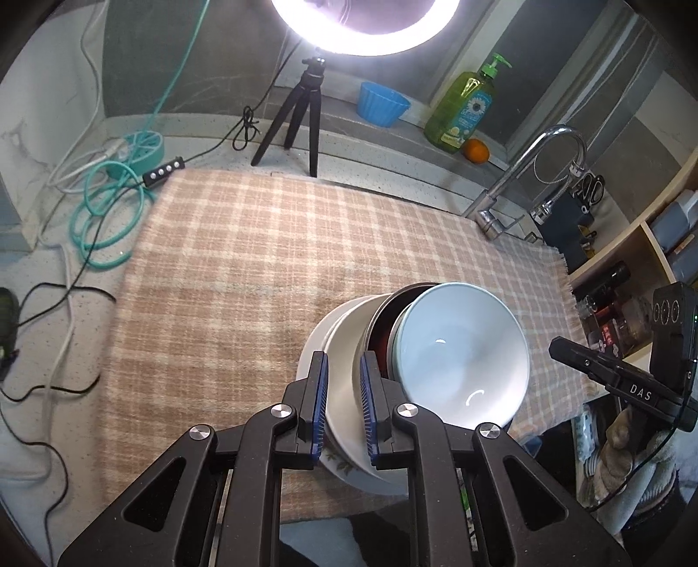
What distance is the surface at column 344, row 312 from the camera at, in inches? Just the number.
9.7
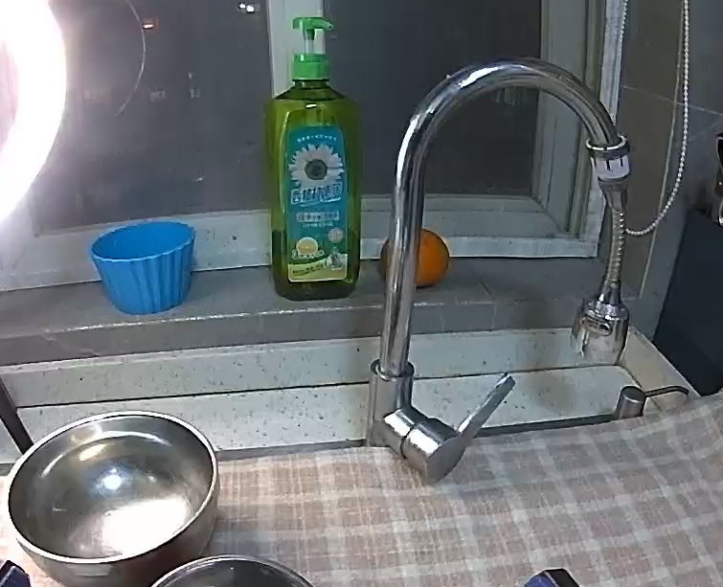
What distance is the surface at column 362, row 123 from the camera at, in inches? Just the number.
25.9
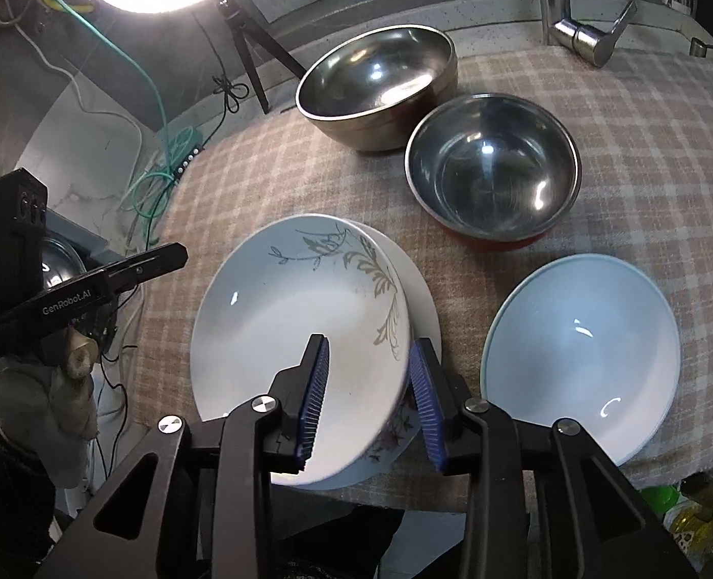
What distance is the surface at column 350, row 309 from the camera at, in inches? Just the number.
7.8
